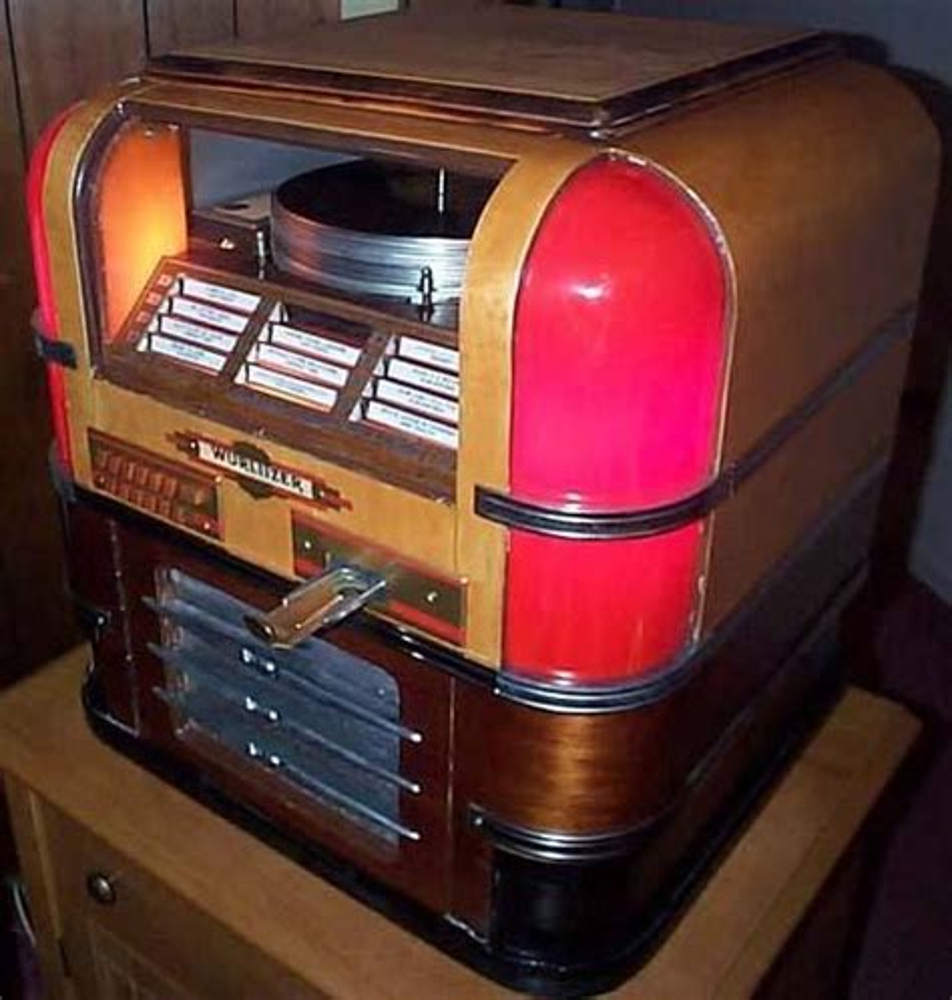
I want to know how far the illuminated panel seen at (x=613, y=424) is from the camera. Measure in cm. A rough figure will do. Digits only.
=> 123
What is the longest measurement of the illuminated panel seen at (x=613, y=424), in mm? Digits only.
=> 317
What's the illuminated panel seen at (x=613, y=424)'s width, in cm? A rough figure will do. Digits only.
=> 13
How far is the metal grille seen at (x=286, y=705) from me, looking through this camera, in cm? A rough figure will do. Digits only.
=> 149
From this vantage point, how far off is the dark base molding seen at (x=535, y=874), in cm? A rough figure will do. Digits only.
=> 140
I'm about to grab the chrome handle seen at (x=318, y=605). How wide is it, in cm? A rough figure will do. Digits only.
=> 3
